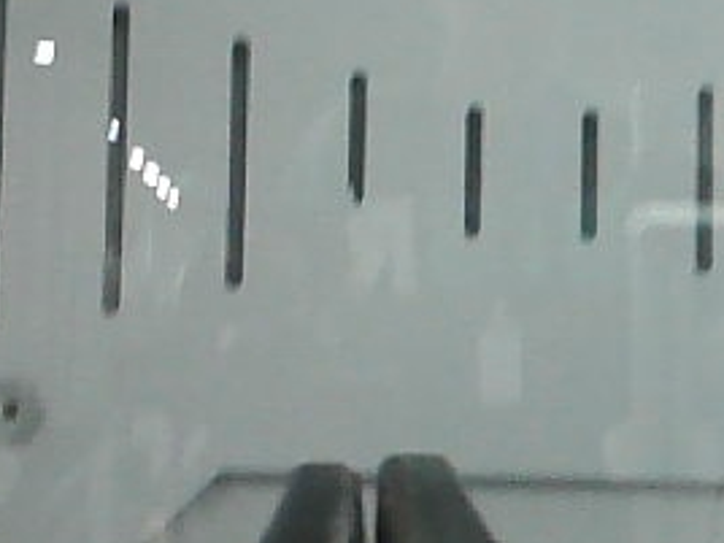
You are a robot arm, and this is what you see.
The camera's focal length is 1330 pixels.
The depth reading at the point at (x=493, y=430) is 1110 millimeters.
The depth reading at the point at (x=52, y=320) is 1082 millimeters.
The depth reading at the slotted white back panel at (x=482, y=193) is 1115 millimeters.
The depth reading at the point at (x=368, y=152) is 1109 millimeters.
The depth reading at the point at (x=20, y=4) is 1093 millimeters.
